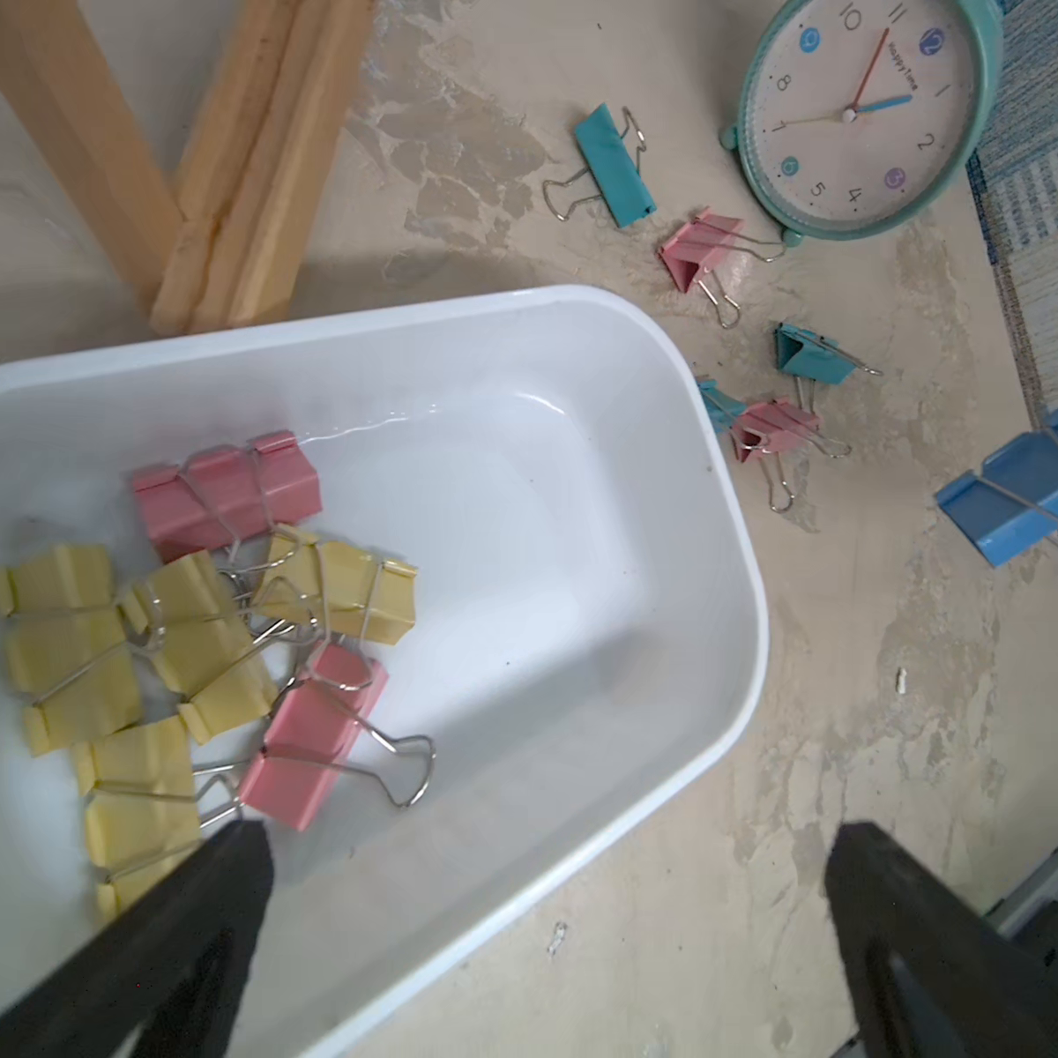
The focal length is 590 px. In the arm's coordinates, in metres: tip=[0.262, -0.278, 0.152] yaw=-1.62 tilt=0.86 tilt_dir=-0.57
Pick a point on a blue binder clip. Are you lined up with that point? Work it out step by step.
Blue binder clip: pixel (1047, 475)
Going straight down, the gripper lands at: (367, 754)
Error right in the image ≈ 0.165 m
Error up in the image ≈ 0.080 m
Image right, in the arm's axes = (cos(yaw), sin(yaw)) = (cos(-1.62), sin(-1.62)) = (-0.049, -0.999)
Image up, in the arm's axes = (-sin(yaw), cos(yaw)) = (0.999, -0.049)
Move = error right × image right + error up × image up = 0.165 × (-0.049, -0.999) + 0.080 × (0.999, -0.049) = (0.072, -0.169) m
New position = tip + move = (0.262, -0.278) + (0.072, -0.169) = (0.334, -0.447) m
Distance to move = √(0.072² + (-0.169)²) = 0.184 m
Lined up (within 0.02 m)? 0.184 ≥ 0.02, so no
